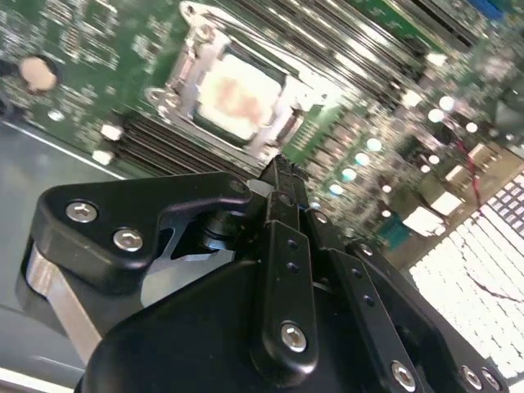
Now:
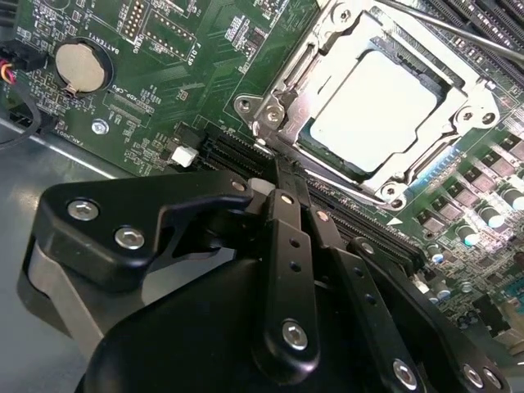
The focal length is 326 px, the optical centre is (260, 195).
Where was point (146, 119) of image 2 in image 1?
[88, 109]
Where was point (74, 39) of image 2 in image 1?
[33, 55]
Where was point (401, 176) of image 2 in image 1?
[273, 143]
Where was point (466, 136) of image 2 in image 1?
[311, 111]
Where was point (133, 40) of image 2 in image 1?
[73, 54]
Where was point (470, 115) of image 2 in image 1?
[308, 95]
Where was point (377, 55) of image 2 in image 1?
[231, 56]
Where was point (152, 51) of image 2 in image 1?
[87, 61]
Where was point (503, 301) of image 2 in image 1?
[380, 244]
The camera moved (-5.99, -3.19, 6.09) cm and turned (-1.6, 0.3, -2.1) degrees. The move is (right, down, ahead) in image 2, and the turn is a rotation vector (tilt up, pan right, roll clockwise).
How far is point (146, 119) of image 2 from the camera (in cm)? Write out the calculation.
In image 1: (88, 109)
Lens distortion: small
Corrected for the turn = (88, 109) rotated by (1.6, -0.3, 2.1) degrees = (88, 93)
Shift in x = 88 - 146 = -58 px
Pixels from centre = 88 - 260 = -172 px
Depth = (focal length · move right - pixels from centre · move ahead) / shift = (326 · (-5.99) - (-172) · 6.09) / (-58) = (-1952.74 - (-1047.48)) / (-58) = -905.26 / (-58) = 15.6 cm
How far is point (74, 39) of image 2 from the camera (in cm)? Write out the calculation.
In image 1: (33, 55)
Lens distortion: small
Corrected for the turn = (33, 55) rotated by (1.6, -0.3, 2.1) degrees = (33, 35)
Shift in x = 33 - 74 = -41 px
Pixels from centre = 33 - 260 = -227 px
Depth = (focal length · move right - pixels from centre · move ahead) / shift = (326 · (-5.99) - (-227) · 6.09) / (-41) = (-1952.74 - (-1382.43)) / (-41) = -570.31 / (-41) = 13.9 cm
